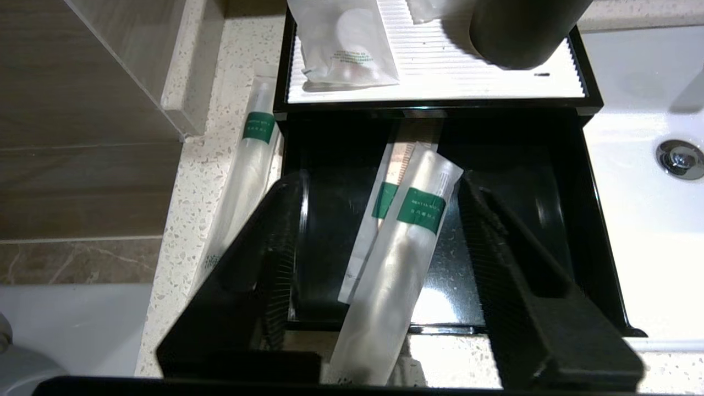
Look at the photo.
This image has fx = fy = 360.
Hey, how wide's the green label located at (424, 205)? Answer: 27 mm
